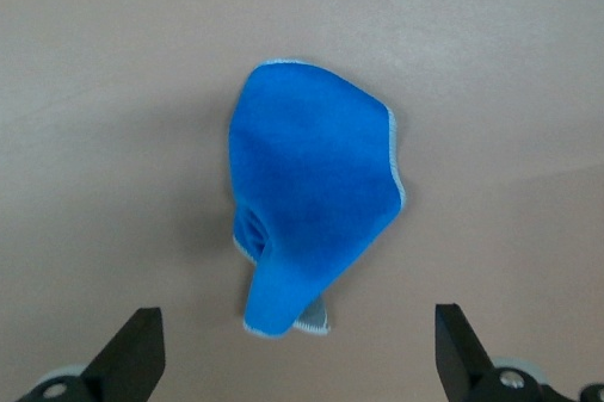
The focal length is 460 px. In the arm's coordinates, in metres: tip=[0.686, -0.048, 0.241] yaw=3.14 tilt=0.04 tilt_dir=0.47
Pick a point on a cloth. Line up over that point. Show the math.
Cloth: at (318, 186)
Spot straight below the gripper: (324, 181)
Gap right in the picture ≈ -0.006 m
Gap up in the picture ≈ -0.004 m
Picture right, in the arm's axes = (cos(yaw), sin(yaw)) = (cos(3.14), sin(3.14)) = (-1.000, 0.002)
Picture up, in the arm's axes = (-sin(yaw), cos(yaw)) = (-0.002, -1.000)
Move = gap right × picture right + gap up × picture up = -0.006 × (-1.000, 0.002) + (-0.004) × (-0.002, -1.000) = (0.006, 0.004) m
Goal = tip + move = (0.686, -0.048) + (0.006, 0.004) = (0.692, -0.044) m
Length of the move = √(0.006² + 0.004²) = 0.007 m
Lined up already (within 0.02 m)? 0.007 < 0.02, so yes
